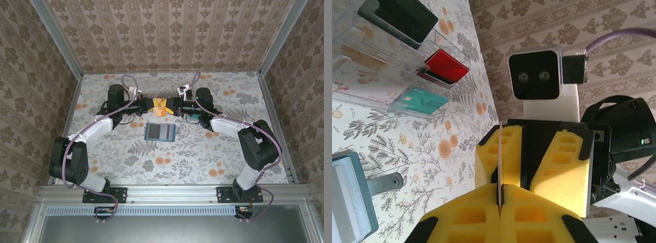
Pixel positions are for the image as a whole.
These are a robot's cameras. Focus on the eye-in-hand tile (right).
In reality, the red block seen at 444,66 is 4.8 centimeters wide.
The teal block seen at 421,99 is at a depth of 32.3 centimeters.
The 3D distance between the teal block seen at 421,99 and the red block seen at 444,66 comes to 6.5 centimeters.
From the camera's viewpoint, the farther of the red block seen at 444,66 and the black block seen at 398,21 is the red block.
